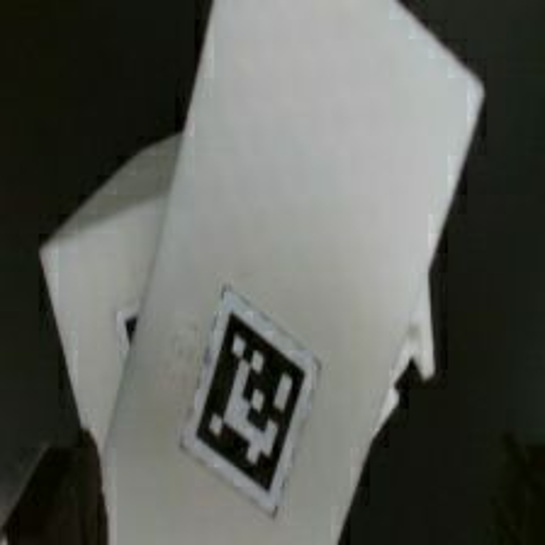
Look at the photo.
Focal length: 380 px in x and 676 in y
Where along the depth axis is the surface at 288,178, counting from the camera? About 3.4 inches from the camera.
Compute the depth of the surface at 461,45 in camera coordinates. Its depth is about 9.7 inches.
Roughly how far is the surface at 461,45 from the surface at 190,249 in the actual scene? Just about 8.9 inches.
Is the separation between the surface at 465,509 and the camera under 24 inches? yes
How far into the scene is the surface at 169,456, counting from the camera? The camera is 3.7 inches from the surface at 169,456.
